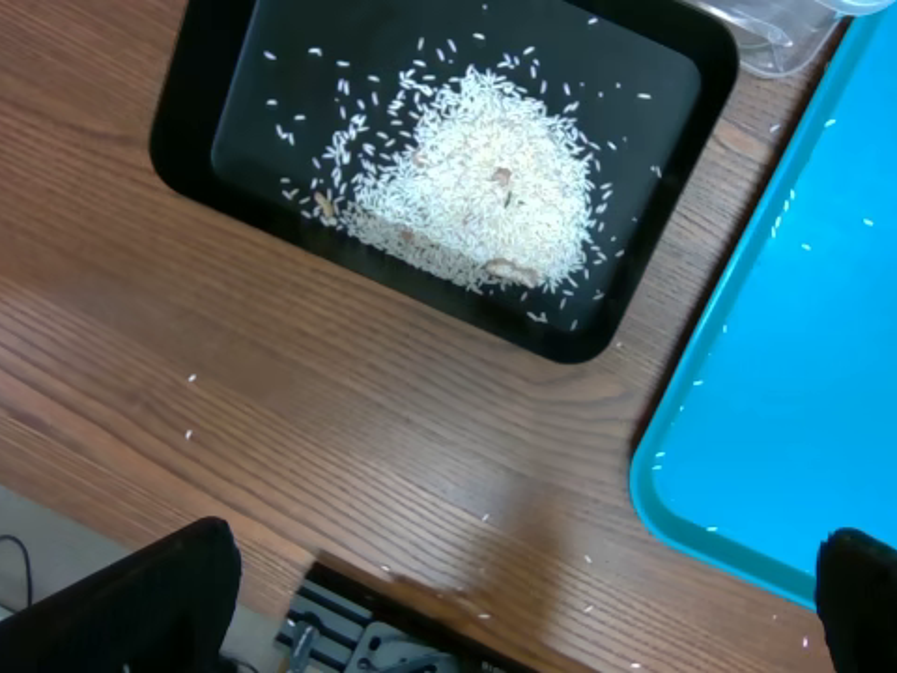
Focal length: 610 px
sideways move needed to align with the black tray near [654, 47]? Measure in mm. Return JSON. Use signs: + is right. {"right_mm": 66}
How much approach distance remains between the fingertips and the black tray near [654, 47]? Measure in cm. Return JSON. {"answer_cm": 28.8}
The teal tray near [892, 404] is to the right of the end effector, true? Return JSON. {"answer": true}
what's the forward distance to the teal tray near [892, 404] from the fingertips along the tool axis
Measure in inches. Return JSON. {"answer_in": 9.0}
